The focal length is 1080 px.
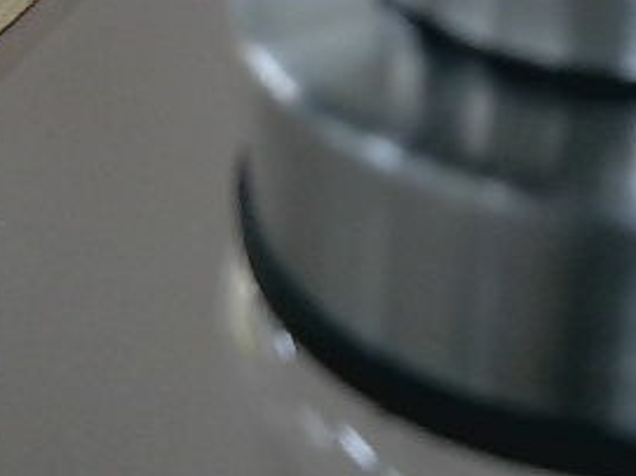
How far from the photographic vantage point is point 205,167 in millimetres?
404

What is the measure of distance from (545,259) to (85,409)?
0.135m

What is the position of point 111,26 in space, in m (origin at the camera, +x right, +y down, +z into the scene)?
(-0.092, -0.095, 0.503)

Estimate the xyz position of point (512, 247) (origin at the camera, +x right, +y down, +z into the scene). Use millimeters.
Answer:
(56, 3, 310)

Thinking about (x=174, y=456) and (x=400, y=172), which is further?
(x=400, y=172)

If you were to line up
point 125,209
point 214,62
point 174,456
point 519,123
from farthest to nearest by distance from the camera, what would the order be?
point 214,62
point 125,209
point 519,123
point 174,456

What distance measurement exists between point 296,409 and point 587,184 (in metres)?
0.109

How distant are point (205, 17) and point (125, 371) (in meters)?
0.235

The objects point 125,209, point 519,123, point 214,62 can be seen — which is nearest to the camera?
point 519,123

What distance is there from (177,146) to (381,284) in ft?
0.402

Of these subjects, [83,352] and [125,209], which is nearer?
[83,352]

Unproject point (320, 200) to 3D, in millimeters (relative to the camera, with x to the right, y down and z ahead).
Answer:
(1, -12, 346)

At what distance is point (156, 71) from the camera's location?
46.7 cm

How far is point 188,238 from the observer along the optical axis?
1.211ft

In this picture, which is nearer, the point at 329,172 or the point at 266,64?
the point at 329,172

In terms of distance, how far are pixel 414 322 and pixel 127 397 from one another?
8.4 centimetres

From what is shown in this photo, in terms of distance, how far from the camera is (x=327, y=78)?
37.0 centimetres

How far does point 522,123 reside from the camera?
337 millimetres

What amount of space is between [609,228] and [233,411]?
11.9 centimetres

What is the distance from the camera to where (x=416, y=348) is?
0.325 metres

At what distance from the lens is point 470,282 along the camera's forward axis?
31.5cm

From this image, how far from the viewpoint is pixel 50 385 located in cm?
31.6

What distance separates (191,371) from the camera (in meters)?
0.316
